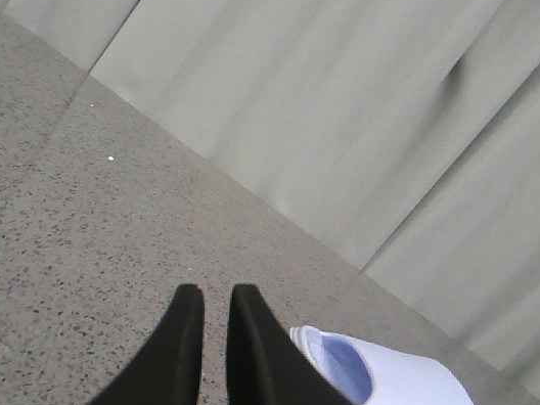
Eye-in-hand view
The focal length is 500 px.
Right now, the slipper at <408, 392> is 25.7 cm from the gripper tips.
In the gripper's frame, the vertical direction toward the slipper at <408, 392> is down.
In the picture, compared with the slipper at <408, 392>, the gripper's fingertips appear higher.
